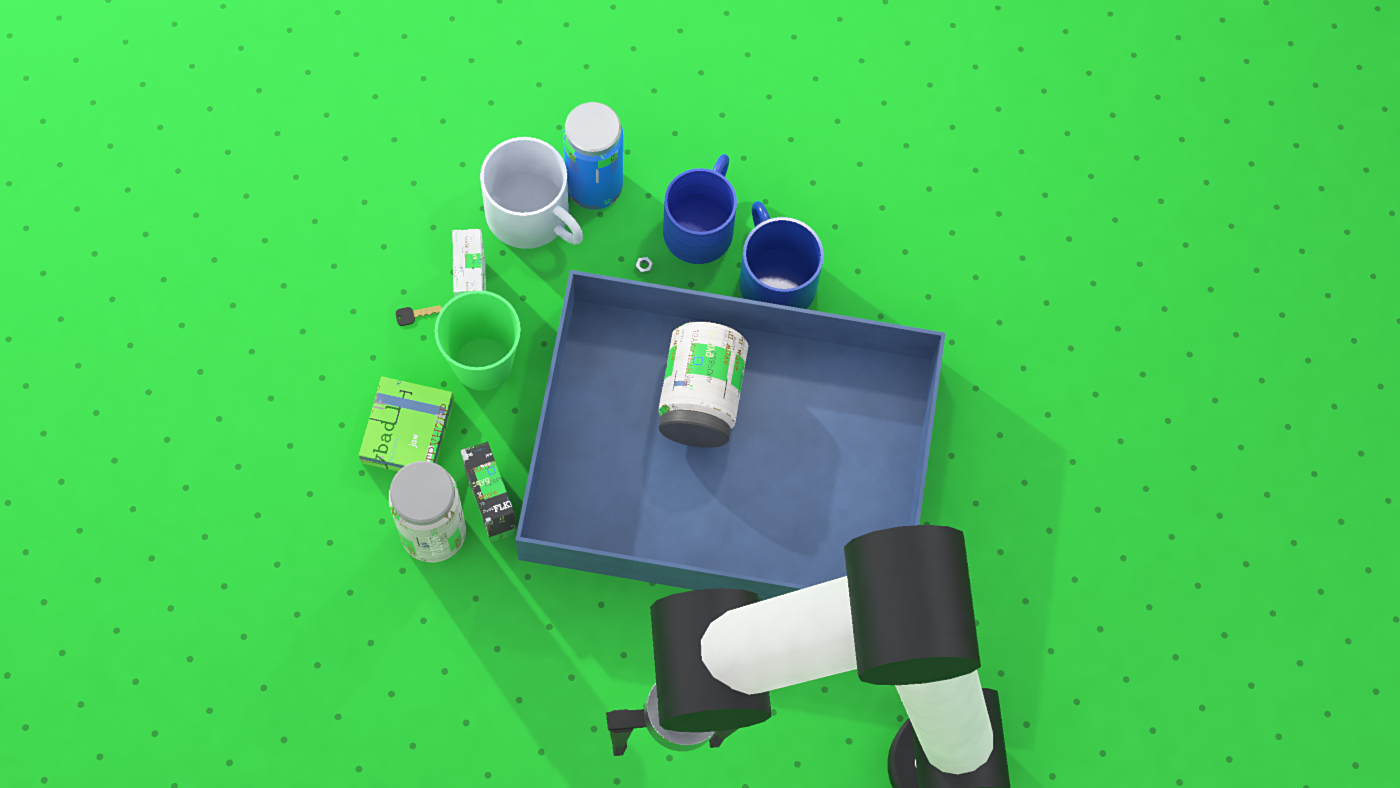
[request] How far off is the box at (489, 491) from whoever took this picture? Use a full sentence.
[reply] From the lens, the box at (489, 491) is about 2.25 m away.
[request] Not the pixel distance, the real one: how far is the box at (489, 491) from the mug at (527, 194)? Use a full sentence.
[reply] The box at (489, 491) and the mug at (527, 194) sit about 0.37 m from each other.
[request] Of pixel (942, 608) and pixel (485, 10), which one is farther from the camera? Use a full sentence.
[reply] Ranking pixel (485, 10) and pixel (942, 608) by depth, the farther comes out as pixel (485, 10).
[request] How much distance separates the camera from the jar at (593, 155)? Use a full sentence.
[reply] The range from the camera to the jar at (593, 155) is 2.32 m.
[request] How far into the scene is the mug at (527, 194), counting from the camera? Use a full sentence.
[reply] The distance between the lens and the mug at (527, 194) is 2.44 m.
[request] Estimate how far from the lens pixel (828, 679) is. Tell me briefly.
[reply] Pixel (828, 679) sits 2.28 m from the camera.
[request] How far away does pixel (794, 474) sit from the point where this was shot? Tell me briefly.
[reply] The camera sees pixel (794, 474) at a depth of 2.35 m.
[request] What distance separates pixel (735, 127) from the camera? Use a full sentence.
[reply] The distance from the camera to pixel (735, 127) comes out to 2.49 m.
